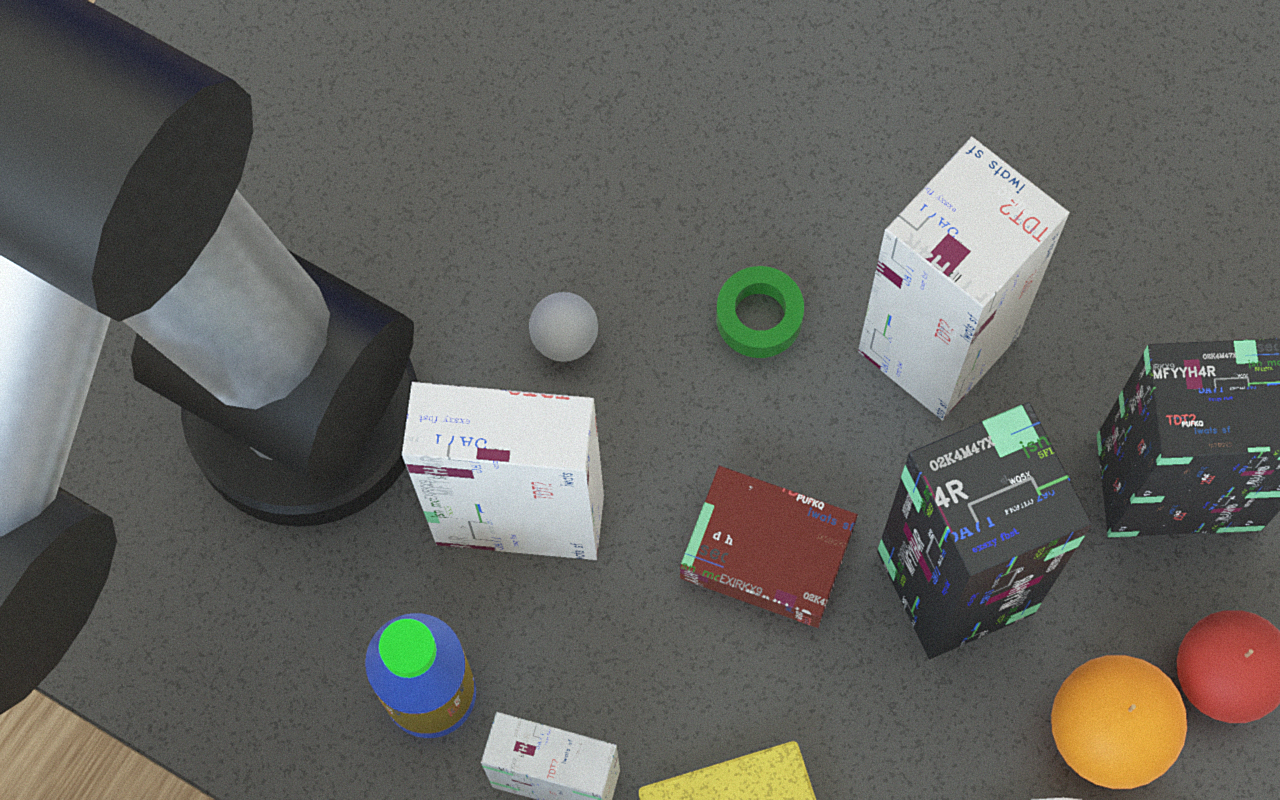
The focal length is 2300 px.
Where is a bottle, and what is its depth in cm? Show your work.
Position in the image: (421, 675)
Edge pixels: (378, 697), (464, 654)
Size in the image = √((464 − 378)² + (697 − 654)²) = 96 px
Real size ≈ 5.3 cm
Depth = focal length × real size / size in the image = 2300 × 5.3 / 96 = 127.0 cm
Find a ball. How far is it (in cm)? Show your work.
Position in the image: (563, 326)
Edge pixels: (548, 357), (578, 296)
Size in the image = √((578 − 548)² + (357 − 296)²) = 68 px
Real size ≈ 4.2 cm
Depth = focal length × real size / size in the image = 2300 × 4.2 / 68 = 142.1 cm
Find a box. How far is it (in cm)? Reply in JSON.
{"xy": [506, 469], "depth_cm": 123.4}
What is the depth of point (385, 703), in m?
1.297
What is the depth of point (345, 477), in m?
1.383
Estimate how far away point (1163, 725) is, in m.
1.297
